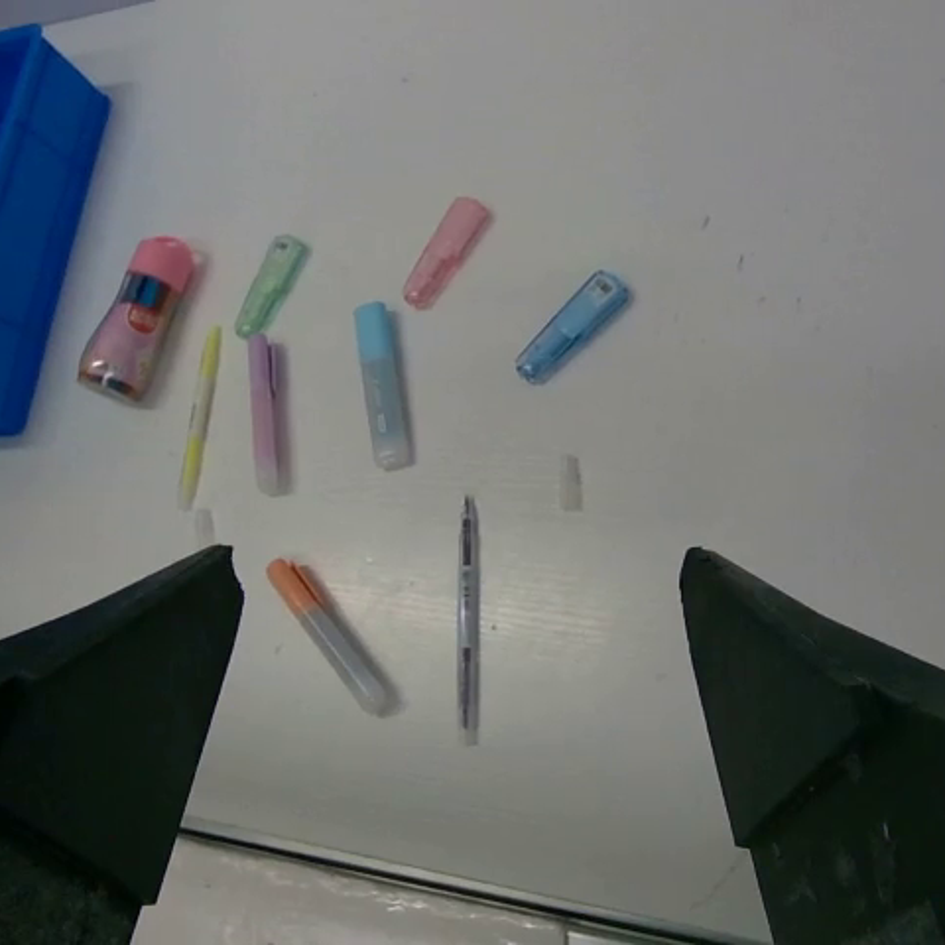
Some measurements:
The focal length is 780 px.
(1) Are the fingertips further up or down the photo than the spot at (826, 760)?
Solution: Up
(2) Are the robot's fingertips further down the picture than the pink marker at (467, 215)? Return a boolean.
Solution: True
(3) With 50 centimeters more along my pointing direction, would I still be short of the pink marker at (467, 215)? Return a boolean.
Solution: False
